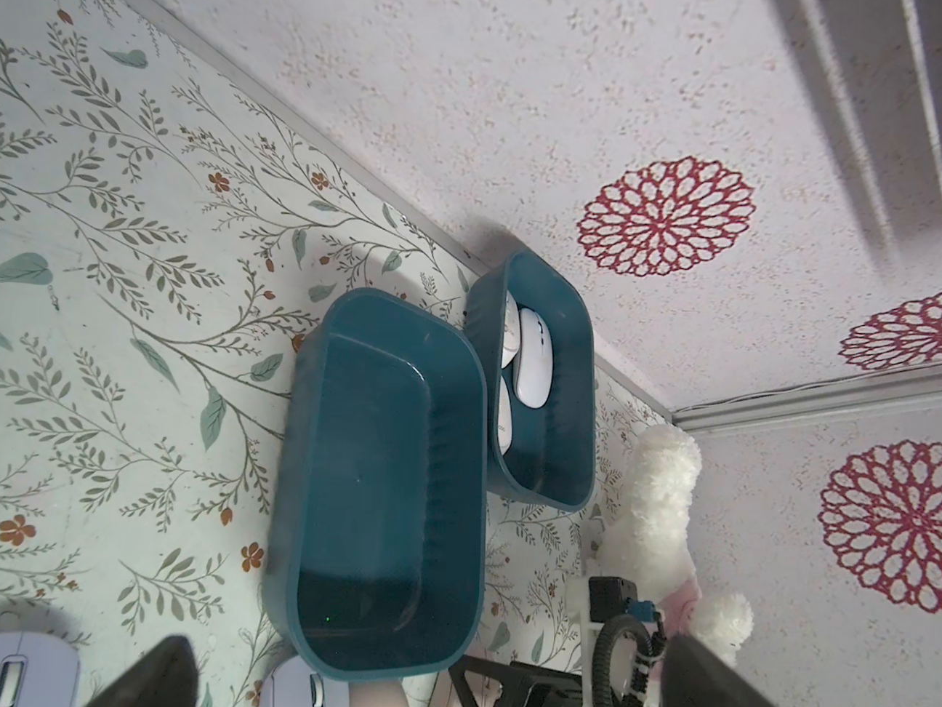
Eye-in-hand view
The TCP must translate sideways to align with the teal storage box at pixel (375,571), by 48 mm to the left.
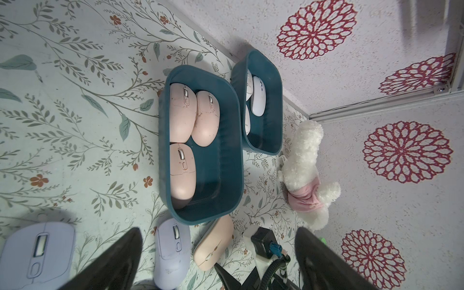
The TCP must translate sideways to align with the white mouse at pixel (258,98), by 111 mm to the right.
